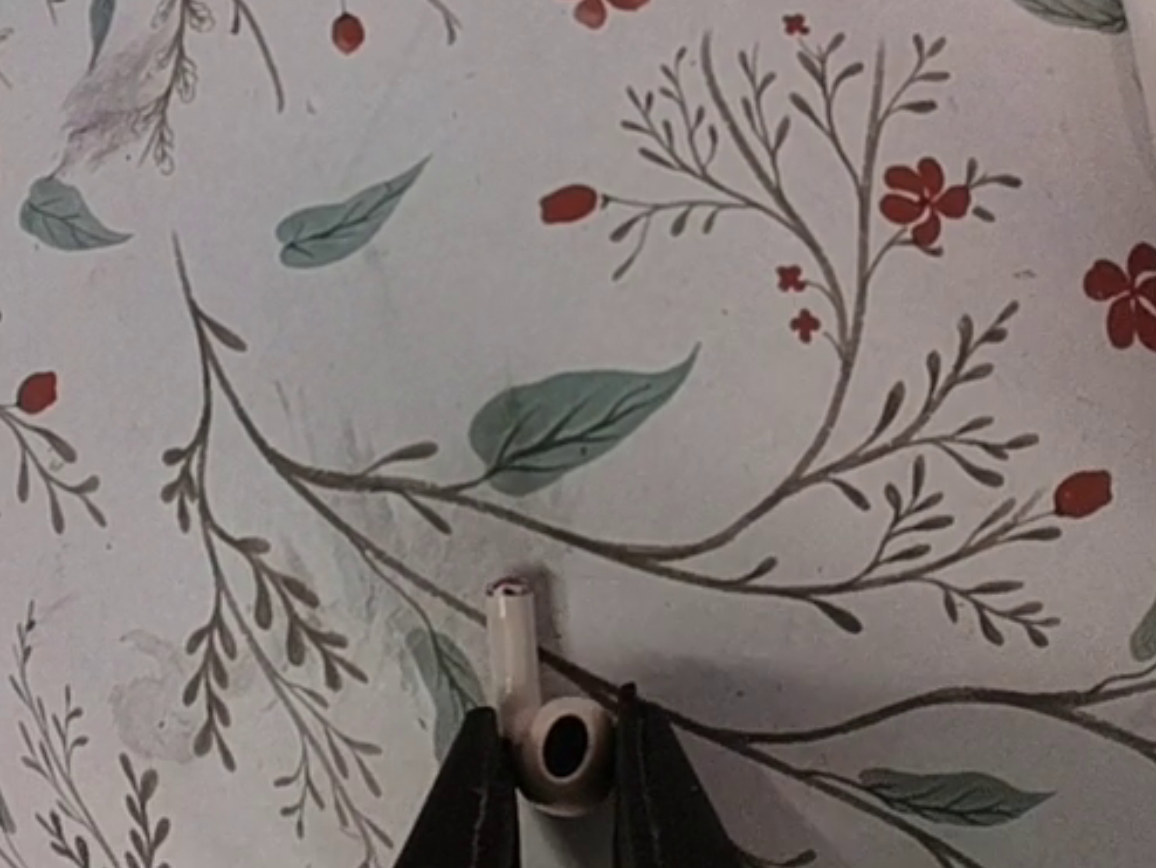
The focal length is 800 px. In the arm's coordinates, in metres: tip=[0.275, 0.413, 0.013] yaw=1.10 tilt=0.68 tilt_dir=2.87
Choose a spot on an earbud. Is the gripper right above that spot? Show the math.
Earbud: pixel (560, 738)
Where the gripper would land: (571, 727)
Gap right in the picture: about 0.001 m
Gap up in the picture: about 0.003 m
Picture right, in the arm's axes = (cos(yaw), sin(yaw)) = (cos(1.10), sin(1.10)) = (0.454, 0.891)
Picture up, in the arm's axes = (-sin(yaw), cos(yaw)) = (-0.891, 0.454)
Move = gap right * picture right + gap up * picture up = 0.001 * (0.454, 0.891) + 0.003 * (-0.891, 0.454) = (-0.002, 0.002) m
Target = tip + move = (0.275, 0.413) + (-0.002, 0.002) = (0.273, 0.415) m
Distance to move = sqrt((-0.002)^2 + 0.002^2) = 0.003 m
Lined up (within 0.02 m)? 0.003 < 0.02, so yes
